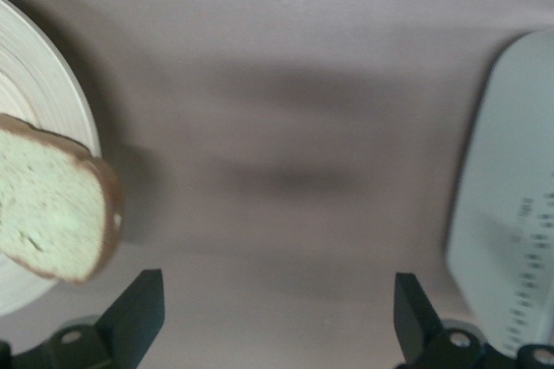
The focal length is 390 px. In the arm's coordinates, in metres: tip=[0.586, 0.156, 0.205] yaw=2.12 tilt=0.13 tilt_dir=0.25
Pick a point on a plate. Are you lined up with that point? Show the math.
Plate: pixel (28, 83)
Going straight down, the gripper lands at: (303, 149)
Error right in the picture ~ -0.239 m
Error up in the picture ~ 0.064 m
Picture right, in the arm's axes = (cos(yaw), sin(yaw)) = (cos(2.12), sin(2.12)) = (-0.522, 0.853)
Picture up, in the arm's axes = (-sin(yaw), cos(yaw)) = (-0.853, -0.522)
Move = error right * picture right + error up * picture up = -0.239 * (-0.522, 0.853) + 0.064 * (-0.853, -0.522) = (0.070, -0.237) m
Goal = tip + move = (0.586, 0.156) + (0.070, -0.237) = (0.656, -0.081) m
Length of the move = sqrt(0.070**2 + (-0.237)**2) = 0.247 m
Lined up (within 0.02 m)? 0.247 >= 0.02, so no
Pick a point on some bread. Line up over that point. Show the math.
Bread: pixel (52, 198)
Going straight down, the gripper lands at: (303, 149)
Error right in the picture ~ -0.207 m
Error up in the picture ~ -0.028 m
Picture right, in the arm's axes = (cos(yaw), sin(yaw)) = (cos(2.12), sin(2.12)) = (-0.522, 0.853)
Picture up, in the arm's axes = (-sin(yaw), cos(yaw)) = (-0.853, -0.522)
Move = error right * picture right + error up * picture up = -0.207 * (-0.522, 0.853) + (-0.028) * (-0.853, -0.522) = (0.132, -0.162) m
Goal = tip + move = (0.586, 0.156) + (0.132, -0.162) = (0.718, -0.006) m
Length of the move = sqrt(0.132**2 + (-0.162)**2) = 0.209 m
Lined up to begin with (within 0.02 m)? 0.209 >= 0.02, so no
